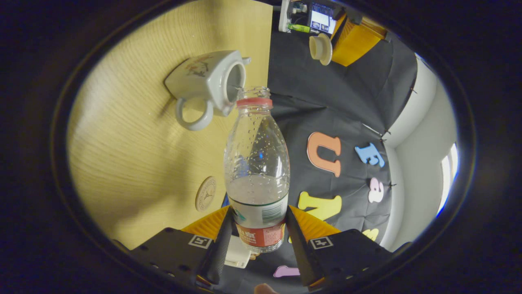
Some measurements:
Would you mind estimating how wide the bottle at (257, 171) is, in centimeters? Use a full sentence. The width of the bottle at (257, 171) is 5.6 cm.
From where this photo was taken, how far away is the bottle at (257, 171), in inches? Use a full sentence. The bottle at (257, 171) lies at roughly 4.1 in from the camera.
